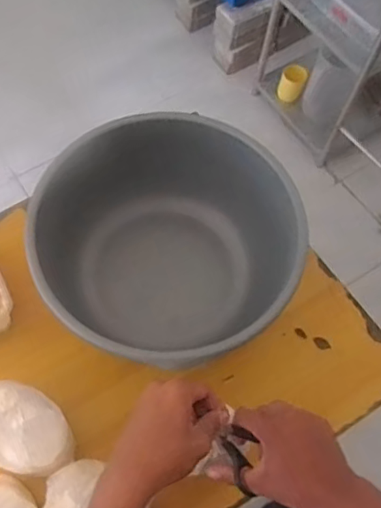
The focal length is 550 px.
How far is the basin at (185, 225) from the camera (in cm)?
79.2
